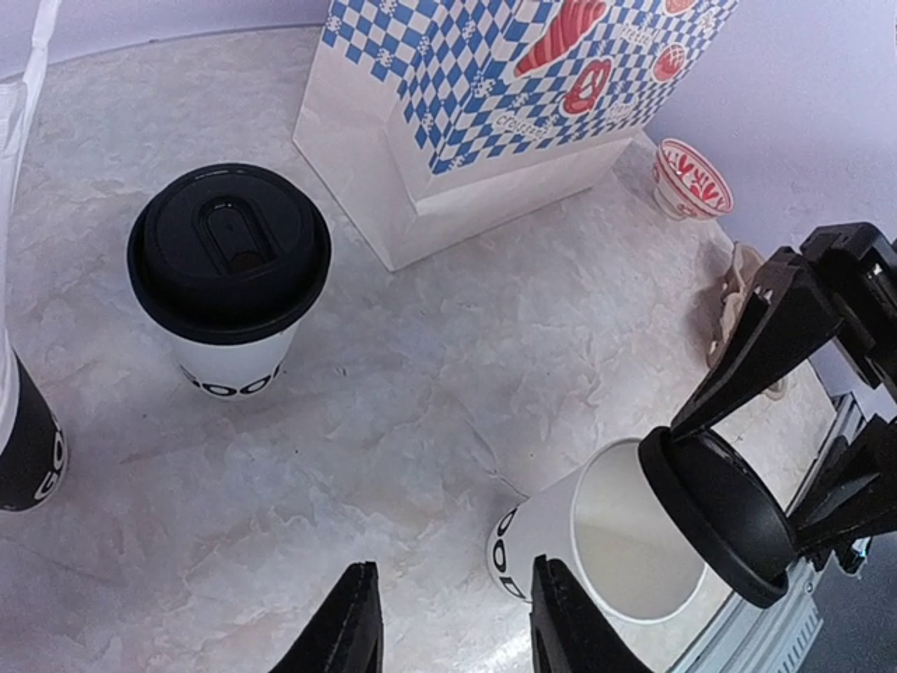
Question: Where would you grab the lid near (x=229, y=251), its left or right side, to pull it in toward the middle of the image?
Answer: Right.

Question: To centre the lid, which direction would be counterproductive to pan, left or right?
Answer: Right.

